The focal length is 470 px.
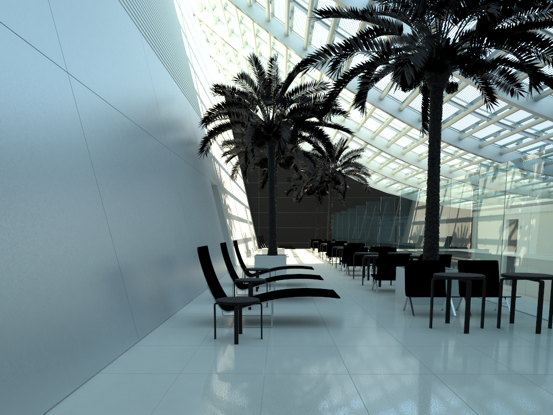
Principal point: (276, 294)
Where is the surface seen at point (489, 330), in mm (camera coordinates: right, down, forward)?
(2963, 499, 6564)

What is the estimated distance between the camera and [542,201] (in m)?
7.47

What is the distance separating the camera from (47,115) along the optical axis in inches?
186

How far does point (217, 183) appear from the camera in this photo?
19.0 meters

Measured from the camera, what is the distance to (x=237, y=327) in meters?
5.74

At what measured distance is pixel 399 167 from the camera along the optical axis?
1215 inches

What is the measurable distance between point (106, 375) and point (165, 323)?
260 centimetres

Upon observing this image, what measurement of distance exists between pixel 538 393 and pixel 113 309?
14.2 ft

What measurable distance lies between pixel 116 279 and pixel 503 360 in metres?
4.47

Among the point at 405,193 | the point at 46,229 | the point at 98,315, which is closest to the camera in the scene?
the point at 46,229

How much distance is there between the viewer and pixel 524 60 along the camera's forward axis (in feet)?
25.0

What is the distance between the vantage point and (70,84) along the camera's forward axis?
5511 mm

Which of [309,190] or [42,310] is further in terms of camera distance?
[309,190]

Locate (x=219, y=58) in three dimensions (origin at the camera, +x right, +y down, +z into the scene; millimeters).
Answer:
(-3803, -15781, 31431)

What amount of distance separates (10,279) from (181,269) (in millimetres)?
5691

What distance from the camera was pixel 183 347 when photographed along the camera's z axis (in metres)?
5.60

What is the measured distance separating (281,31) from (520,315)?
17.0m

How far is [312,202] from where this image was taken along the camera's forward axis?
39.1 m

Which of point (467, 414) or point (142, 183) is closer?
point (467, 414)

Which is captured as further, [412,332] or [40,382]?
[412,332]

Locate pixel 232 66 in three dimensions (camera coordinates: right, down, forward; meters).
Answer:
(-2.94, -15.27, 31.49)

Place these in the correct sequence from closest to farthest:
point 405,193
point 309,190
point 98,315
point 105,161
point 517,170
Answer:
point 98,315 → point 105,161 → point 517,170 → point 405,193 → point 309,190

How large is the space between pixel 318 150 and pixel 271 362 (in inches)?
481
